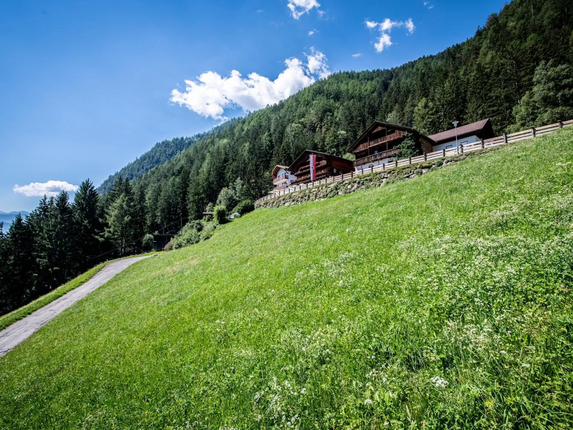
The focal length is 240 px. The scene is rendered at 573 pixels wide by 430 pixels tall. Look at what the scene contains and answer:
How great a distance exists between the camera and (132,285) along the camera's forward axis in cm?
2148

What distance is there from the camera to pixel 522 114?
45261mm

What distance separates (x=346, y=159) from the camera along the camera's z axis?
5610cm

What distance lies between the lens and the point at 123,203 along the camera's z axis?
214 ft

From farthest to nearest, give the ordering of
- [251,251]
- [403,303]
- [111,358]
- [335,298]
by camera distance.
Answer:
[251,251] → [111,358] → [335,298] → [403,303]

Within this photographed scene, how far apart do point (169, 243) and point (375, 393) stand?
53200 millimetres

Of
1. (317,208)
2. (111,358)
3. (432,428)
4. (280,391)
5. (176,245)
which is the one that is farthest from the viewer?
(176,245)

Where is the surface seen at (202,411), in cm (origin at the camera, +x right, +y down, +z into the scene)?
(-186, 437, 529)

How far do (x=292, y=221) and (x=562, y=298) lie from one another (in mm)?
19813

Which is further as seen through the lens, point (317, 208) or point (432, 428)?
point (317, 208)

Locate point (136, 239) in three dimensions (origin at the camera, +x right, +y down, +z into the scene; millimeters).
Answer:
(-41594, 6873, 66511)

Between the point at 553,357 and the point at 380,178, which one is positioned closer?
the point at 553,357

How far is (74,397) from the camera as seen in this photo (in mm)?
7515

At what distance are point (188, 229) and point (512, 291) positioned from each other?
159ft

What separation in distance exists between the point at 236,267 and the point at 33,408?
9.89 metres

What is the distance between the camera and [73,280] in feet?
103

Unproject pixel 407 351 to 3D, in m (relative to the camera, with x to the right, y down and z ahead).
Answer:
(2.48, 2.78, 4.75)

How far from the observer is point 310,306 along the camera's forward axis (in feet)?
26.3

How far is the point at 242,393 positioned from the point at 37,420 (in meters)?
6.53

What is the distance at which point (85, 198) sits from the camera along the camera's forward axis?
62694 mm

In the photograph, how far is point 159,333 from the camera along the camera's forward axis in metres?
10.2

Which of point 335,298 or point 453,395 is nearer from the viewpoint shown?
point 453,395

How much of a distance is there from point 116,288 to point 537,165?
1275 inches
